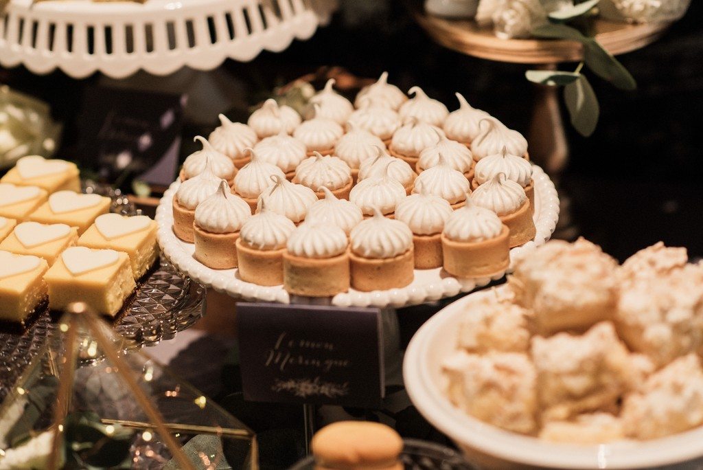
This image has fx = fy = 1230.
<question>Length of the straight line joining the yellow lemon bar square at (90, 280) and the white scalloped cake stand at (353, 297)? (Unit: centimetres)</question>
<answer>The distance is about 18.8 centimetres.</answer>
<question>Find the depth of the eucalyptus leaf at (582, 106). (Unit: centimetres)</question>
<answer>Somewhere near 100.5 centimetres.</answer>
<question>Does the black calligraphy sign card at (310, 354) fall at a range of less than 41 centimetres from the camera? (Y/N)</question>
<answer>N</answer>
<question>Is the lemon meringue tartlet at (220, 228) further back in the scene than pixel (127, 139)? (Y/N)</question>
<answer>N</answer>
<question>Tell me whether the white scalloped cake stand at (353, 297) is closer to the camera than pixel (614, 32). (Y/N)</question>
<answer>Y</answer>
